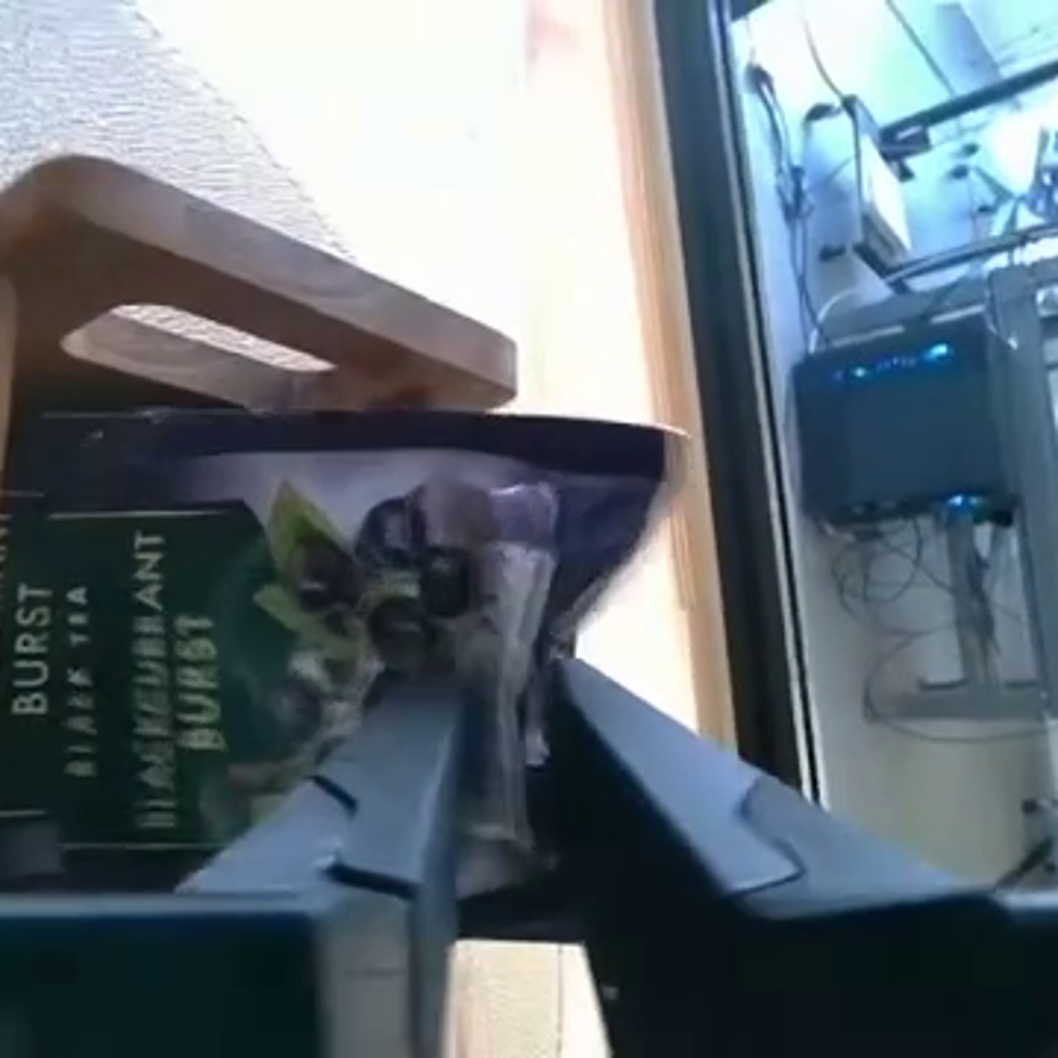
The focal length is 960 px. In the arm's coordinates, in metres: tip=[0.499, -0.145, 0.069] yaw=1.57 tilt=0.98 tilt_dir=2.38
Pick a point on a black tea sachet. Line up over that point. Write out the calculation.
Black tea sachet: at (204, 636)
Spot straight below the gripper: (176, 727)
Error right in the image: about -0.027 m (measured in the arm's xy plane; from this camera angle, the point appears right of the landing spot)
Error up in the image: about 0.006 m
Image right, in the arm's axes = (cos(yaw), sin(yaw)) = (cos(1.57), sin(1.57)) = (0.001, 1.000)
Image up, in the arm's axes = (-sin(yaw), cos(yaw)) = (-1.000, 0.001)
Move = error right * image right + error up * image up = -0.027 * (0.001, 1.000) + 0.006 * (-1.000, 0.001) = (-0.006, -0.027) m
New position = tip + move = (0.499, -0.145) + (-0.006, -0.027) = (0.493, -0.172) m
Distance to move = sqrt((-0.006)^2 + (-0.027)^2) = 0.028 m
Lined up before the move (within 0.02 m)? 0.028 >= 0.02, so no
